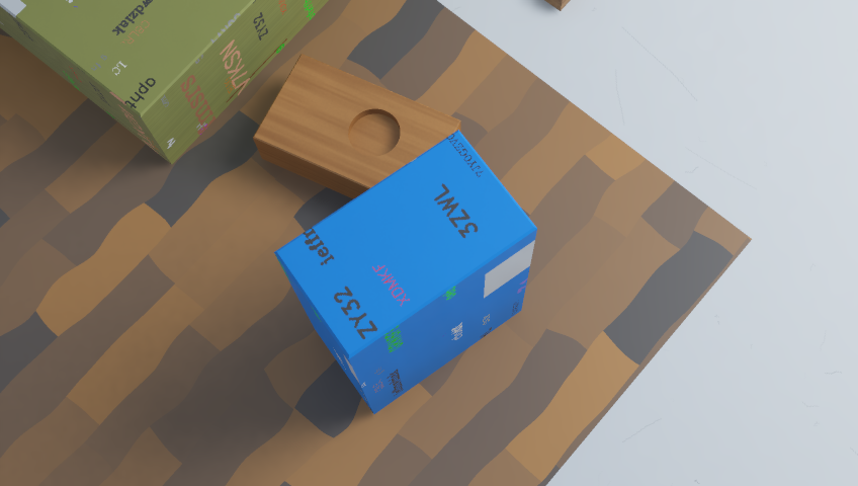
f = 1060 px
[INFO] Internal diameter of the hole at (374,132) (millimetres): 21
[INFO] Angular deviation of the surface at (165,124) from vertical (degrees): 0
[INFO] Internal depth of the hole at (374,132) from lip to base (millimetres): 4
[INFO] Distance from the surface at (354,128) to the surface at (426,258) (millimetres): 119
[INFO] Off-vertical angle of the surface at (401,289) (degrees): 90
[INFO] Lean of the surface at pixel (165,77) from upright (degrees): 90
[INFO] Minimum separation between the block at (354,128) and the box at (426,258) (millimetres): 11
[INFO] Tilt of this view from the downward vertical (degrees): 19
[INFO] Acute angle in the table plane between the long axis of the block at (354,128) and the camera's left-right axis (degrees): 26
